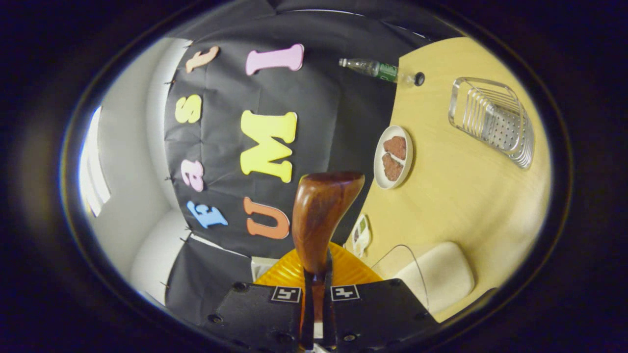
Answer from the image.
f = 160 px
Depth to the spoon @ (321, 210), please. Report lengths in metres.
0.076 metres

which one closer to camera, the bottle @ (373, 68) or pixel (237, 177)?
the bottle @ (373, 68)

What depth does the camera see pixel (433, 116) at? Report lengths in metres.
0.278 metres

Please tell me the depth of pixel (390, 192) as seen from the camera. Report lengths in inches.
18.7 inches

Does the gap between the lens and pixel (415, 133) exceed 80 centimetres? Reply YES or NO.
NO

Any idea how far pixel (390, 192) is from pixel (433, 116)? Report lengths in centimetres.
30.7 centimetres

